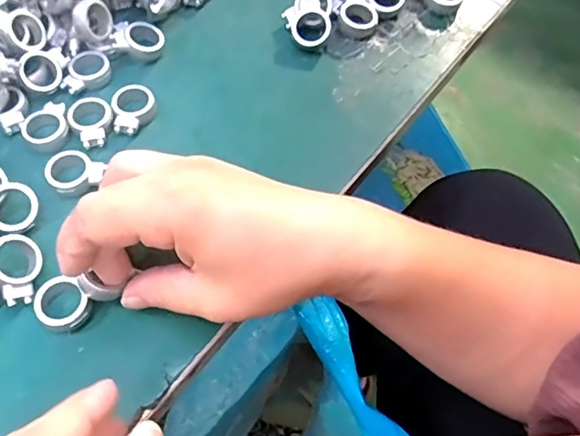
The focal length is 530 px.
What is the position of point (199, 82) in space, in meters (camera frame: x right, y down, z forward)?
(-0.058, -0.087, 0.336)

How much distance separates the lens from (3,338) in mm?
242

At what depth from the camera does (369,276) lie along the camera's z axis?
0.23 metres

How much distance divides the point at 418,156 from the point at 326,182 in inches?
13.94

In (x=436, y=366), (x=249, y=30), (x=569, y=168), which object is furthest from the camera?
(x=569, y=168)

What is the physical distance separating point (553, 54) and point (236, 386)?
1.43 meters

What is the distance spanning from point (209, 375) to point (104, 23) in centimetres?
23.8

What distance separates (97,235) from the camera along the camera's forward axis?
202 millimetres

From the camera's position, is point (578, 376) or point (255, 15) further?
point (255, 15)

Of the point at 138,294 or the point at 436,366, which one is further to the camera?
the point at 436,366

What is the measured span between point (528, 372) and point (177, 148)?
225 mm

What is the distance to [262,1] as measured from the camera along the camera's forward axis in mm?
381

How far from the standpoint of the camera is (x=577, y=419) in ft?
0.82

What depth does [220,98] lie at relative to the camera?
0.33m

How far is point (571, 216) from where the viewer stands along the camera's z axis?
1168 mm

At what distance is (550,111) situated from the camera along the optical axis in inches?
50.10

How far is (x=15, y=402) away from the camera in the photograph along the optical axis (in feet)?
0.75

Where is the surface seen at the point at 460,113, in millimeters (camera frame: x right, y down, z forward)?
(402, -246, 1286)

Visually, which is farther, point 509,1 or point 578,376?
point 509,1

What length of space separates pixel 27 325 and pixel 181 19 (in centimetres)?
22.9

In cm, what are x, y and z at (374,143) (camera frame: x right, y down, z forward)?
(5.0, -4.4, 31.9)

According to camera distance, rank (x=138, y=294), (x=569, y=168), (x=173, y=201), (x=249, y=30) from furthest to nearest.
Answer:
(x=569, y=168) > (x=249, y=30) > (x=138, y=294) > (x=173, y=201)
